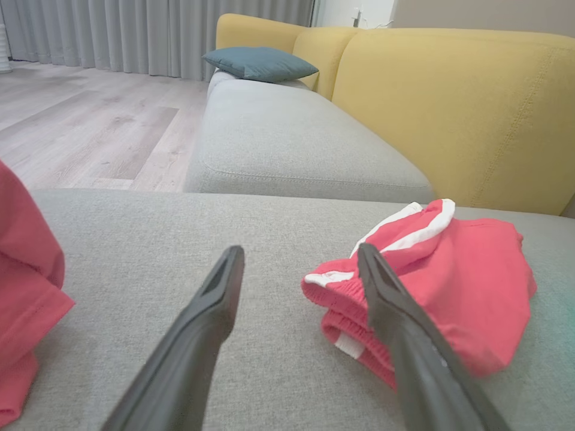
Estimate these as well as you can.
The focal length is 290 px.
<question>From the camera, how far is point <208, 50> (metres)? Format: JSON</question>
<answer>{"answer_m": 3.228}</answer>
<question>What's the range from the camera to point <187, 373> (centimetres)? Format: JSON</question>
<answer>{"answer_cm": 6.0}</answer>
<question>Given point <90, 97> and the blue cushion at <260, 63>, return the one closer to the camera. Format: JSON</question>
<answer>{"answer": "blue cushion at <260, 63>"}</answer>
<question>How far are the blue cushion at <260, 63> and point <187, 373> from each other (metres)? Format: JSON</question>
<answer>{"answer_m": 1.670}</answer>
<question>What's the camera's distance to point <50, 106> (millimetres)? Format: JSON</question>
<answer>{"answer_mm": 1835}</answer>
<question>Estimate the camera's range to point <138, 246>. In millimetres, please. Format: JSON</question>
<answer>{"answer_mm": 280}</answer>
